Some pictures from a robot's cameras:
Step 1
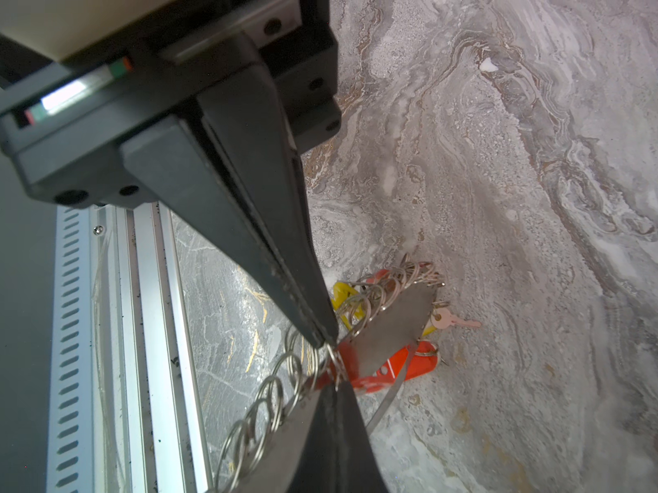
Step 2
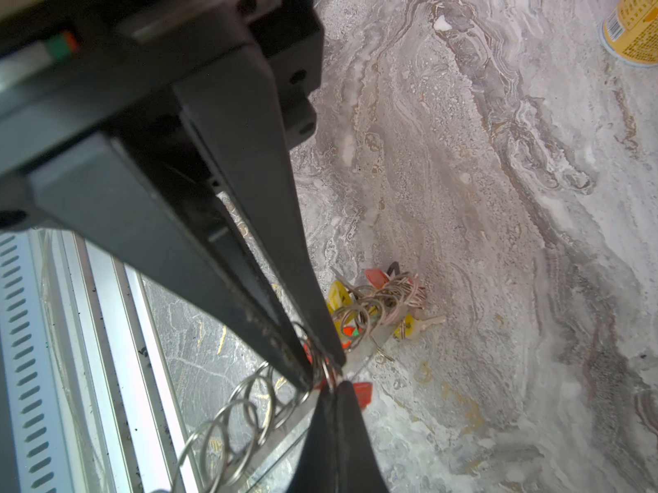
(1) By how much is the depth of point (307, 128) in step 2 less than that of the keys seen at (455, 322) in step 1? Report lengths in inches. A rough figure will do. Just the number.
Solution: 4
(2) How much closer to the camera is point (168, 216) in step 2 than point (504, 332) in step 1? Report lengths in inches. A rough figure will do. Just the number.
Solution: 6
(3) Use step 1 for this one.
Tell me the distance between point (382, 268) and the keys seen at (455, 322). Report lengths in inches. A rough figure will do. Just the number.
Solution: 3
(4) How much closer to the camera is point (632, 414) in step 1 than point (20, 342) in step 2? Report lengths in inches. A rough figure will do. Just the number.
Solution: 3
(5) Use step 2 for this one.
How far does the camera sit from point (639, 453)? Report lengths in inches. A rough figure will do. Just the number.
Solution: 8
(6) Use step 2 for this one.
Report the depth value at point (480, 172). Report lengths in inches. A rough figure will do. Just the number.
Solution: 10
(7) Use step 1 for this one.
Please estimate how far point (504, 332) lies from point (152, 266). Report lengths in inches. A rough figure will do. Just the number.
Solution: 13
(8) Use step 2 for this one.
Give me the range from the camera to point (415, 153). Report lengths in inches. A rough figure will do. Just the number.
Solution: 10
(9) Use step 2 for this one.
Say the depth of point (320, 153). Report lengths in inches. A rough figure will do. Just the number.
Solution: 11
